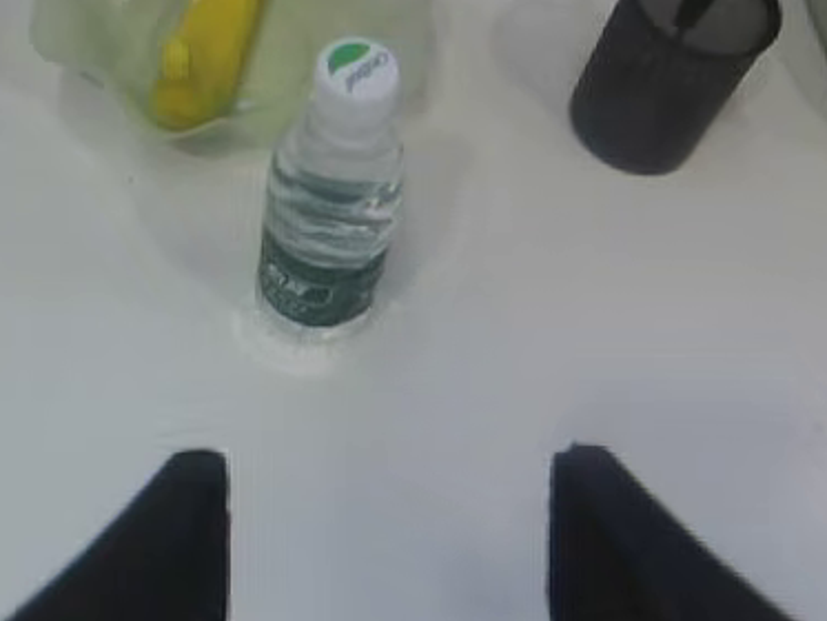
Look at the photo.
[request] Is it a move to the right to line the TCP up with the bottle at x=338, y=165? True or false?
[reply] False.
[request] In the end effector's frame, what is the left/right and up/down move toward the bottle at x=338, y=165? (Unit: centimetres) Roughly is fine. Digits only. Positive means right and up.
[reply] [-2, -6]
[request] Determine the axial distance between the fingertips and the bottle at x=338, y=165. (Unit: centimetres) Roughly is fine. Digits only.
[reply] 32
